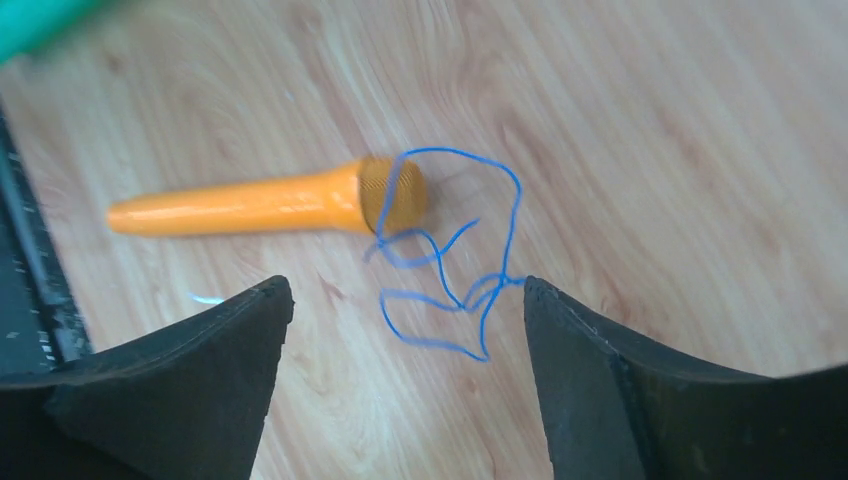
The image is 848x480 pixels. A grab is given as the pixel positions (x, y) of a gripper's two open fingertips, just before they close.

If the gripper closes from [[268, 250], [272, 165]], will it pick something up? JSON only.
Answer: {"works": true}

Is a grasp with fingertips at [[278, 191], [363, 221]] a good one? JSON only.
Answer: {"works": false, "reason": "too_narrow"}

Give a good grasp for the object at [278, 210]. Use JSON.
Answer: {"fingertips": [[263, 170], [265, 248]]}

